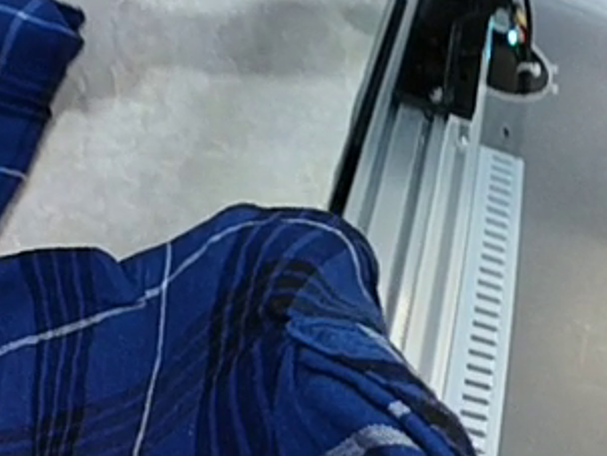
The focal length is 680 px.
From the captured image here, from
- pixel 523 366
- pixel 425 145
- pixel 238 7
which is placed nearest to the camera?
pixel 523 366

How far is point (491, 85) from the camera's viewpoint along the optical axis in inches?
22.86

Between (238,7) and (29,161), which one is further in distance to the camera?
(238,7)

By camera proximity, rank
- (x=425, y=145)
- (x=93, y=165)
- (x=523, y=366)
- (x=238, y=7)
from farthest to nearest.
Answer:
(x=238, y=7) > (x=425, y=145) > (x=93, y=165) > (x=523, y=366)

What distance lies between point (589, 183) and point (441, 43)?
0.176m

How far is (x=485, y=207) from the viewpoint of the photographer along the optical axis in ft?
1.631

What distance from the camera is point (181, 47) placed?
54.1 cm

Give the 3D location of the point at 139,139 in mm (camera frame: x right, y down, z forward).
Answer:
(-118, -61, 480)

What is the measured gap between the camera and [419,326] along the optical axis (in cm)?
43.2

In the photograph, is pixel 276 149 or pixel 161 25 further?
pixel 161 25

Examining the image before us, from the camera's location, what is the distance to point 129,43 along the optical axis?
0.533m

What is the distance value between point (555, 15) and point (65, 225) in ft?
1.767

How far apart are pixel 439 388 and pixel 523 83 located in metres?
0.315

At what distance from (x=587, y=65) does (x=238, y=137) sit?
0.373 m

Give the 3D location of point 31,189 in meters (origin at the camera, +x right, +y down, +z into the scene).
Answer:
(-0.185, -0.022, 0.440)

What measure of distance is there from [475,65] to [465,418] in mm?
317

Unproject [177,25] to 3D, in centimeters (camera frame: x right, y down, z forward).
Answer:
(-10.9, -16.9, 55.5)

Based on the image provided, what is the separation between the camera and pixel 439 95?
0.542 metres

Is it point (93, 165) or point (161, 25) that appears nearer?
point (93, 165)

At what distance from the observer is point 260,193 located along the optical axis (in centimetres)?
47.2

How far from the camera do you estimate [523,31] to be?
0.625 meters

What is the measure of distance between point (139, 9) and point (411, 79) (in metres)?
0.243

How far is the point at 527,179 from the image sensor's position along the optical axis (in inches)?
20.58
